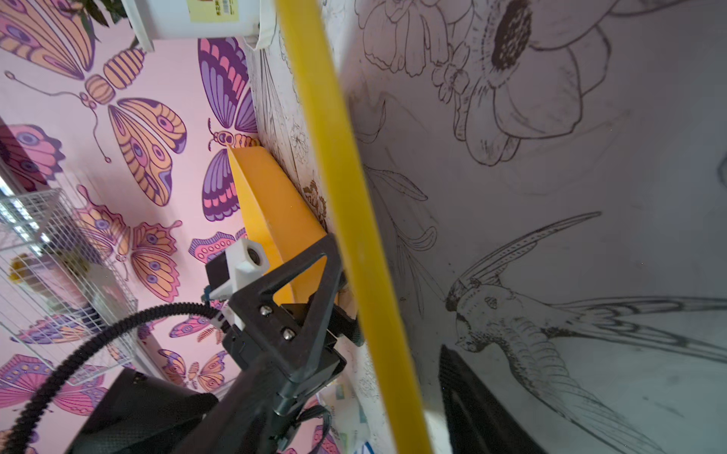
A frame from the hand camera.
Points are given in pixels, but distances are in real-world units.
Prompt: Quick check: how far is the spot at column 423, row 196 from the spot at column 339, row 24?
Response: The 3D distance between the spot at column 423, row 196 and the spot at column 339, row 24 comes to 147 millimeters.

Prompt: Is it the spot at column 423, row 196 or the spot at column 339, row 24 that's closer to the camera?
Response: The spot at column 423, row 196 and the spot at column 339, row 24 differ in depth, and the closer of them is the spot at column 423, row 196.

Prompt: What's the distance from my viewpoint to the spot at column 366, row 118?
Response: The spot at column 366, row 118 appears at a camera distance of 205 millimeters.

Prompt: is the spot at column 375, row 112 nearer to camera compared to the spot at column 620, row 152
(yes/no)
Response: no

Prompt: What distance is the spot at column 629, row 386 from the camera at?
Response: The camera sees the spot at column 629, row 386 at a depth of 102 millimeters.

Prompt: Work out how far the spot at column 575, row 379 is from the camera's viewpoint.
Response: The distance between the lens and the spot at column 575, row 379 is 119 millimeters.

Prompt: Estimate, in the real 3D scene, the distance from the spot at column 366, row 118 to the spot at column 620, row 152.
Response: The direct distance between the spot at column 366, row 118 and the spot at column 620, row 152 works out to 155 millimeters.

